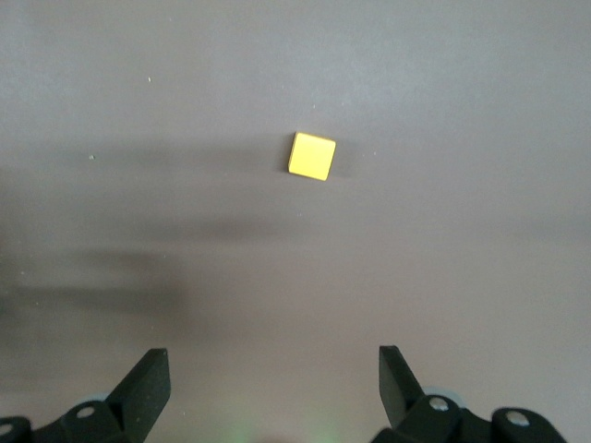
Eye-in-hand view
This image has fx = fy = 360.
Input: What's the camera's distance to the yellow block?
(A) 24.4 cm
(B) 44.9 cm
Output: (B) 44.9 cm
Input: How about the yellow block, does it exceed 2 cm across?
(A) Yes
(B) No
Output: (A) Yes
